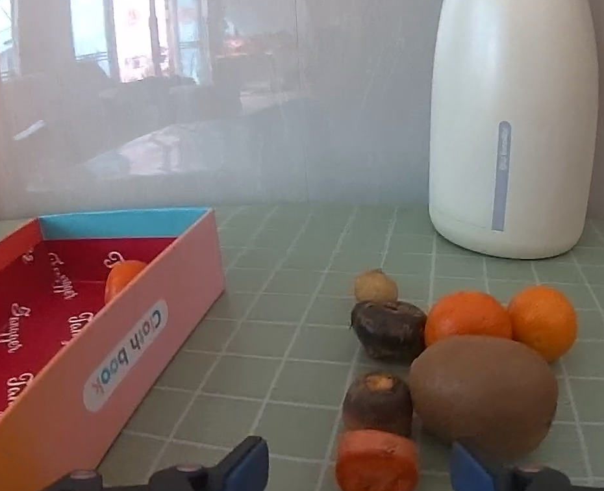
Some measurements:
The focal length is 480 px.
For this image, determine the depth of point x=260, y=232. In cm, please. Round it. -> 42 cm
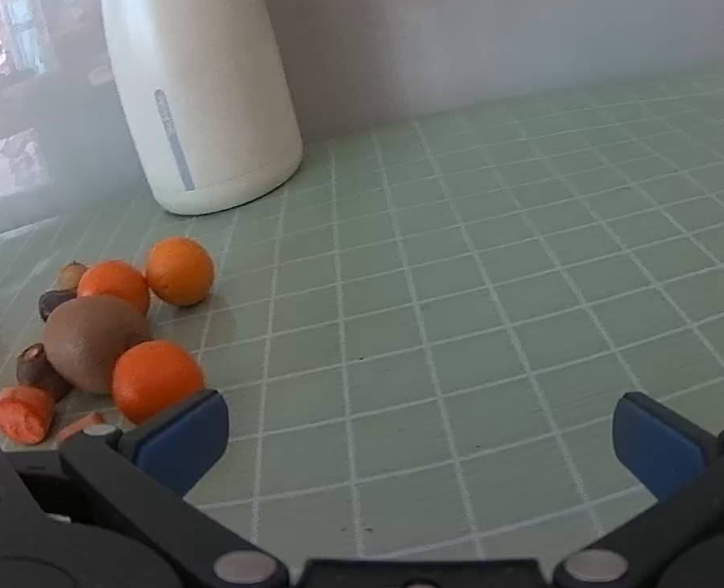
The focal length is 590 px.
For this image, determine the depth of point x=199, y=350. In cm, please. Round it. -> 29 cm
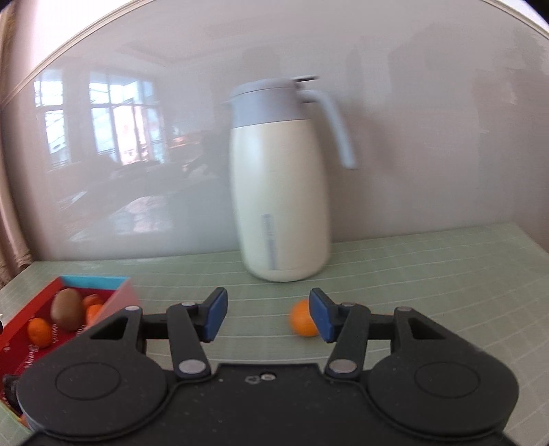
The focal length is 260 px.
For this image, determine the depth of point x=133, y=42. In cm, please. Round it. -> 34 cm
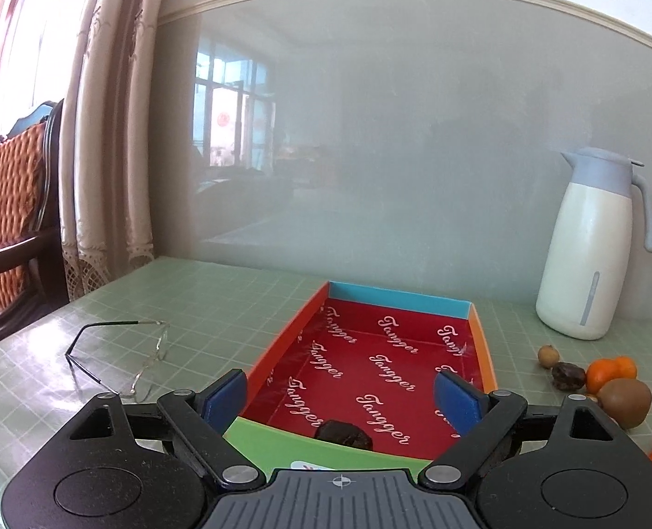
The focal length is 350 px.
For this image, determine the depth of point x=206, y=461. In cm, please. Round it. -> 6 cm
